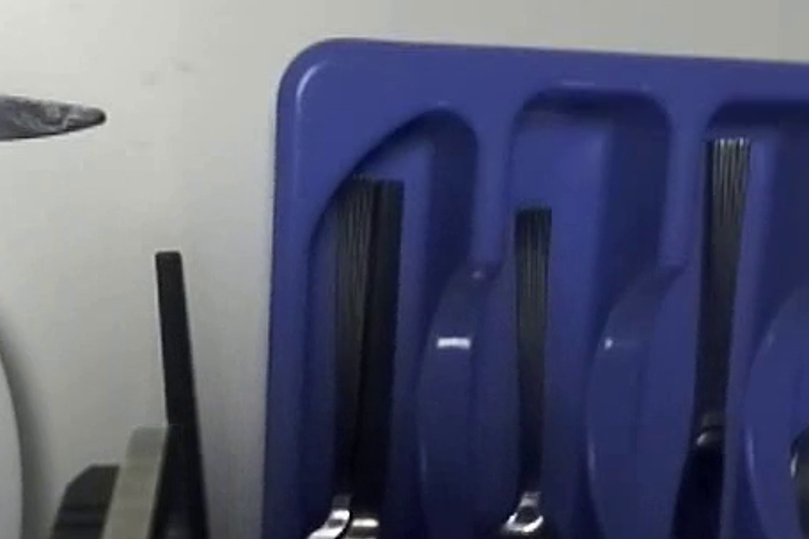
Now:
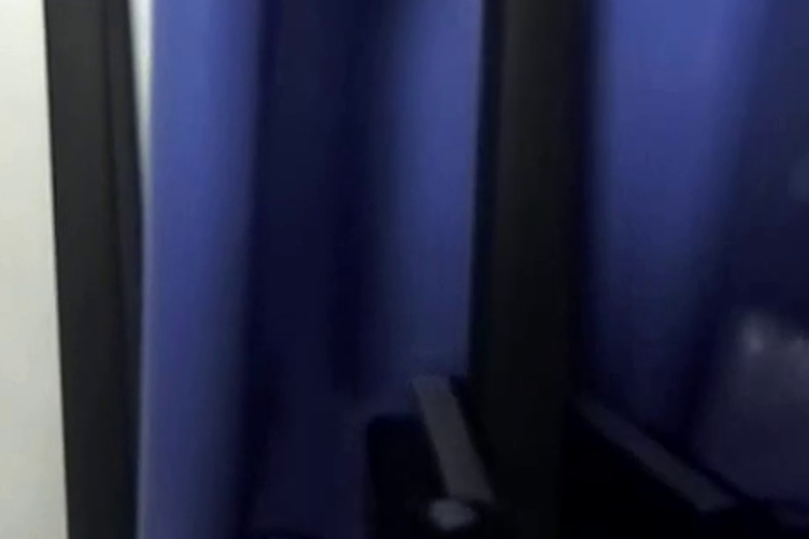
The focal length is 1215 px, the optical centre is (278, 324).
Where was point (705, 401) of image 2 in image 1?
[420, 380]
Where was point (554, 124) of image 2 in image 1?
[367, 289]
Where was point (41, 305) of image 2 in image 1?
[170, 381]
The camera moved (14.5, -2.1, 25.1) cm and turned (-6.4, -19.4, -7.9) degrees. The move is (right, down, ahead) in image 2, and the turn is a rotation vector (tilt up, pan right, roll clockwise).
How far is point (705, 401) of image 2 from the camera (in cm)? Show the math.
In image 1: (420, 380)
Lens distortion: small
With the camera's turn undone = (420, 380) rotated by (6.4, 19.4, 7.9) degrees = (871, 294)
Disparity in x = 871 − 705 = 166 px
Pixels from centre = 871 − 278 = 593 px
Depth = (focal length × move right − pixels from centre × move ahead) / disparity = (1215 × 14.5 − 593 × 25.1) / 166 = (17617.5 − 14884.3) / 166 = 2733.2 / 166 = 16.5 cm
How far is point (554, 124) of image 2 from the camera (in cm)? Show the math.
In image 1: (367, 289)
Lens distortion: small
With the camera's turn undone = (367, 289) rotated by (6.4, 19.4, 7.9) degrees = (825, 186)
Disparity in x = 825 − 554 = 271 px
Pixels from centre = 825 − 278 = 547 px
Depth = (focal length × move right − pixels from centre × move ahead) / disparity = (1215 × 14.5 − 547 × 25.1) / 271 = (17617.5 − 13729.7) / 271 = 3887.8 / 271 = 14.3 cm
